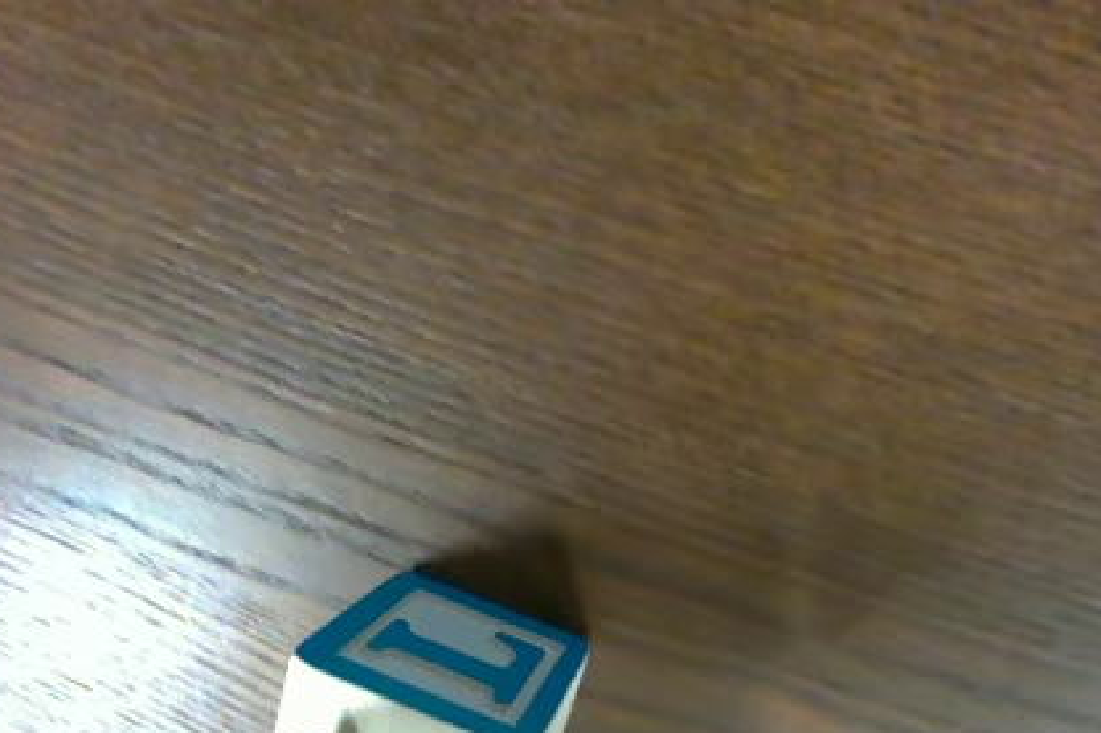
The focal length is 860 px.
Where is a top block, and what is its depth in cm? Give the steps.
Location: (461, 660)
Endpoints: (343, 613), (562, 698)
Apparent size = sqrt((562 - 343)^2 + (698 - 613)^2) = 235 px
Actual size: about 2.9 cm
Distance = focal length * actual size / apparent size = 860 * 2.9 / 235 = 10.6 cm
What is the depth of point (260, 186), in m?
0.118
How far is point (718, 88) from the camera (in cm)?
10.3
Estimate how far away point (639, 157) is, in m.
0.106
